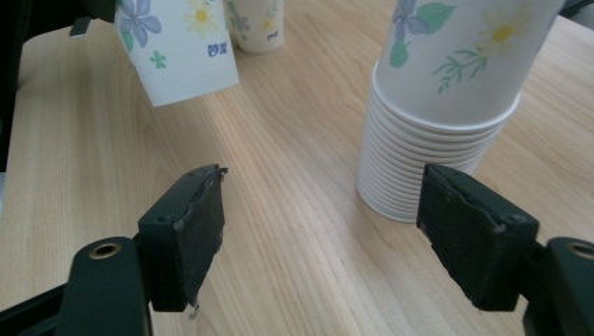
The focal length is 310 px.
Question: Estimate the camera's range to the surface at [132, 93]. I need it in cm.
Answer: 32.1 centimetres from the camera.

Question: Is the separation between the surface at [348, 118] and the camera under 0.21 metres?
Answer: no

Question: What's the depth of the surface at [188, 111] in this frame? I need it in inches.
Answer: I'd estimate 11.7 inches.

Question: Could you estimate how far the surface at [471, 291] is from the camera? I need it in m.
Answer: Estimated at 0.077 metres.

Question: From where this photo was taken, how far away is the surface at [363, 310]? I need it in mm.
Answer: 182 millimetres, roughly.

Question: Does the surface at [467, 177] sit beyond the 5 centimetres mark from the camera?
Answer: yes

